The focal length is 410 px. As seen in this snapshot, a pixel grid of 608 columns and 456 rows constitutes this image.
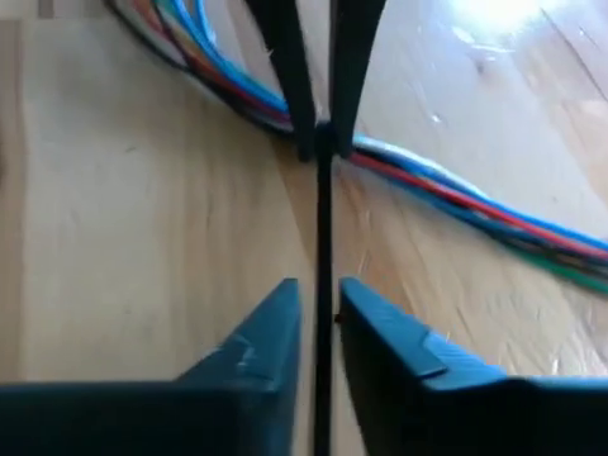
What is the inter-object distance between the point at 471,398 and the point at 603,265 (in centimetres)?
14.4

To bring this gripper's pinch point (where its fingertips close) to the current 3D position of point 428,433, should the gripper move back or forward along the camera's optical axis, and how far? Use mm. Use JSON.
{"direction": "back", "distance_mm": 54}

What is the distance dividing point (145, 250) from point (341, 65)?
3.07 inches

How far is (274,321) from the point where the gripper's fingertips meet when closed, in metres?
0.033

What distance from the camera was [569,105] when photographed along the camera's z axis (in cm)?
19.9

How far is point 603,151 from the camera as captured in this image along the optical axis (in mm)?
190

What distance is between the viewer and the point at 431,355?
66mm

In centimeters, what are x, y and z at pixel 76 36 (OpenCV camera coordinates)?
(-8.4, -7.1, 14.6)

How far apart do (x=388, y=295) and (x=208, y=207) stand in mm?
63

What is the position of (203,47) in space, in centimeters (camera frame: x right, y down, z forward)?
(-3.8, -6.8, 15.2)

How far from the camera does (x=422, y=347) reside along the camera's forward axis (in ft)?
0.225

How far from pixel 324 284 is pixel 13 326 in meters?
0.085

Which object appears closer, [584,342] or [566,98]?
[584,342]

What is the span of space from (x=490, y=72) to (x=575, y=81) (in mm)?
49

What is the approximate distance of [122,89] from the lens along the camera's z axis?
14.1 centimetres

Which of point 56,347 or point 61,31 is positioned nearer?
point 56,347

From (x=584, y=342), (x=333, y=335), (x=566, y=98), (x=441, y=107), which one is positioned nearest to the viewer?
(x=333, y=335)

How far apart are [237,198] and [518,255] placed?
0.334ft

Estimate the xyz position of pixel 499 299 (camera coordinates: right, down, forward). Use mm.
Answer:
(65, 24, 140)

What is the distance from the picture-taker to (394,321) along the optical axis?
7.9cm

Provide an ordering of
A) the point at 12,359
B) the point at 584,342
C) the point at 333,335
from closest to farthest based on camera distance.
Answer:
the point at 12,359 < the point at 333,335 < the point at 584,342

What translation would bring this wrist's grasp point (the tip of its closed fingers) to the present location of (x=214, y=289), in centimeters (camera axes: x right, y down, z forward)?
(-3.1, -0.1, 0.8)

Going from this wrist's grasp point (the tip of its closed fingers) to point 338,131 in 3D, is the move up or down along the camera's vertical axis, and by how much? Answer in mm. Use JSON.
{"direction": "up", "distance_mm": 50}

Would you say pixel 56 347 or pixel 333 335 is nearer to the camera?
pixel 56 347

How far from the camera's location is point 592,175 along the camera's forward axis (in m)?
0.180

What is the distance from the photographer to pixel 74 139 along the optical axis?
5.02 inches

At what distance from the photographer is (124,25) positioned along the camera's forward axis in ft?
0.506
